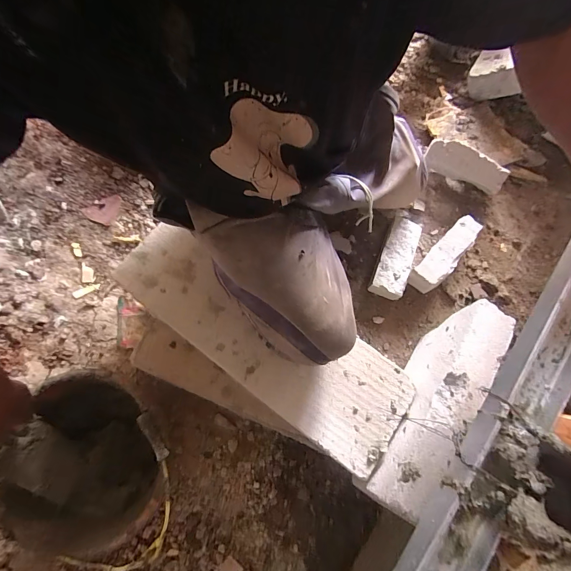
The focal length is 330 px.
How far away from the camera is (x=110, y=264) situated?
792 mm

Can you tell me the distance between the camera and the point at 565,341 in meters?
0.449

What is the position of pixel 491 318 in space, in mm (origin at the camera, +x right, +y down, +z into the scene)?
(359, 57, 582)

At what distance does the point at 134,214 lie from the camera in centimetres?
82.4

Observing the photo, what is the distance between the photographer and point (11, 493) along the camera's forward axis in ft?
1.632

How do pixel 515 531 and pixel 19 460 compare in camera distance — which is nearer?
pixel 515 531

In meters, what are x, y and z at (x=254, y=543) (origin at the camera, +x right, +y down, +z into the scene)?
(-0.062, 0.509, 0.659)

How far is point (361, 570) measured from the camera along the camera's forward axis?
591mm

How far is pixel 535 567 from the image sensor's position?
344mm

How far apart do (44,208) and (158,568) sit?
809 millimetres

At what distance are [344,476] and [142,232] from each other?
71.3 cm

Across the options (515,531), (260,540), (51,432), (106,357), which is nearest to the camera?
(515,531)

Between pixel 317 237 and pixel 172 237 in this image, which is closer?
pixel 317 237

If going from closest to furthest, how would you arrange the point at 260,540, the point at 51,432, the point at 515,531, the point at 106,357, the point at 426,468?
the point at 515,531 < the point at 426,468 < the point at 51,432 < the point at 260,540 < the point at 106,357

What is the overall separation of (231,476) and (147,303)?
0.396m

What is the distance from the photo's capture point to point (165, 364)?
2.199ft

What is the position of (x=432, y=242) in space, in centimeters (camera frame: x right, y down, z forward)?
(35.5, -10.2, 80.4)

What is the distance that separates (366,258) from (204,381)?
1.502 ft

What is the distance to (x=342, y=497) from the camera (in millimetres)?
664

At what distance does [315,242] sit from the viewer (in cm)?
50.5

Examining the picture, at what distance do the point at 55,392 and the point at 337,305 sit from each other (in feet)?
1.631

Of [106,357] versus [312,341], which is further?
[106,357]

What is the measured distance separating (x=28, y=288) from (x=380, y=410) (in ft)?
2.572
